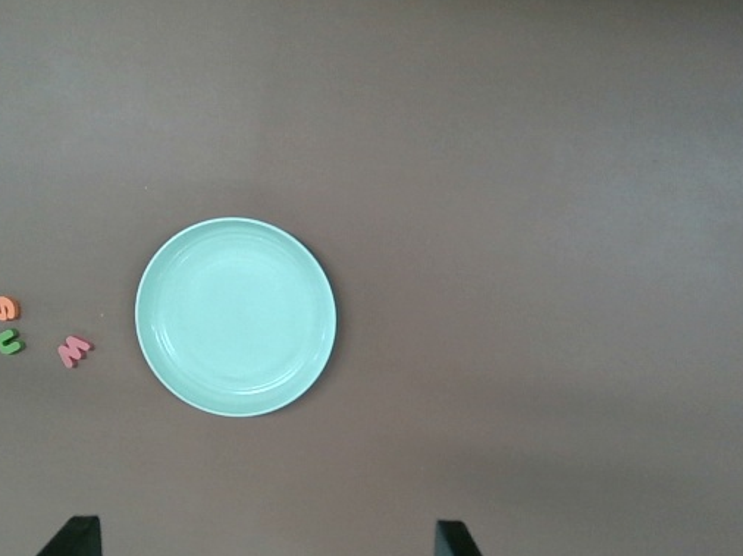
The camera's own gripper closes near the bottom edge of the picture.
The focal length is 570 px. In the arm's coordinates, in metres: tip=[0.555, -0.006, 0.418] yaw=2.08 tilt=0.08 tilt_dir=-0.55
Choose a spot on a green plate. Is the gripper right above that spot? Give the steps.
Green plate: pixel (237, 308)
Going straight down, the gripper lands at: (324, 323)
Error right in the image ≈ -0.089 m
Error up in the image ≈ 0.013 m
Image right, in the arm's axes = (cos(yaw), sin(yaw)) = (cos(2.08), sin(2.08)) = (-0.487, 0.873)
Image up, in the arm's axes = (-sin(yaw), cos(yaw)) = (-0.873, -0.487)
Move = error right × image right + error up × image up = -0.089 × (-0.487, 0.873) + 0.013 × (-0.873, -0.487) = (0.032, -0.084) m
New position = tip + move = (0.555, -0.006) + (0.032, -0.084) = (0.587, -0.090) m
Length of the move = √(0.032² + (-0.084)²) = 0.090 m
Lined up (within 0.02 m)? 0.090 ≥ 0.02, so no
